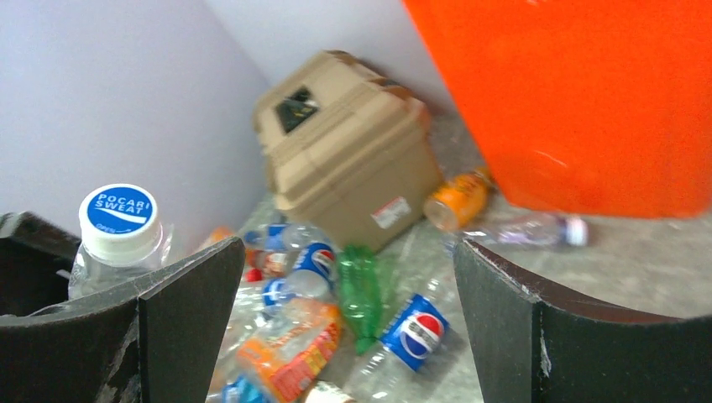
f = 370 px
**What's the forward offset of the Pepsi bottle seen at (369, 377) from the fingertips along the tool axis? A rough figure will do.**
Around 0.05m.

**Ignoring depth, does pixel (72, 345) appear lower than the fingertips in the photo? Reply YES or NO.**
YES.

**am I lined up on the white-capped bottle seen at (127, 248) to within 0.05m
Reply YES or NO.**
NO.

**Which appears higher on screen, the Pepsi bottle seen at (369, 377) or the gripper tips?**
The gripper tips.

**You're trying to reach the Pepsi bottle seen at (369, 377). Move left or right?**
Right.

